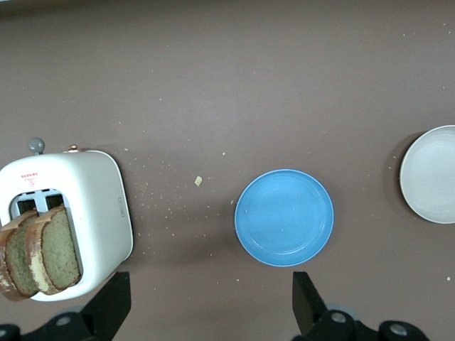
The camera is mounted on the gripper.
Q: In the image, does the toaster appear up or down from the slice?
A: Up.
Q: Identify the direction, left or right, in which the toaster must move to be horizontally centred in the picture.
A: Right.
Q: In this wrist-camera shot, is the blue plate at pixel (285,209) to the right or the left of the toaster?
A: Right.
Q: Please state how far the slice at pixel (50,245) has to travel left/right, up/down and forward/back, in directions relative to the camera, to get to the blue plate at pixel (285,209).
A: 347 mm to the right, 20 mm up and 211 mm forward.
